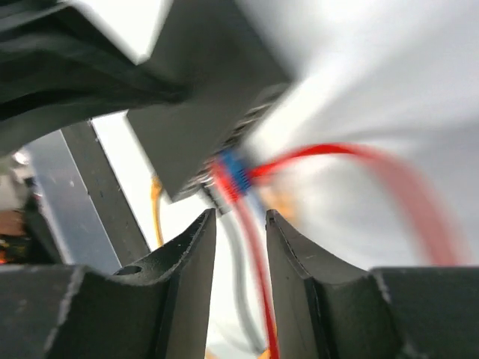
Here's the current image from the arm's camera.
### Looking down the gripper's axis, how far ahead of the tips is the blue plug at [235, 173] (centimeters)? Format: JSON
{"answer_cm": 6.0}

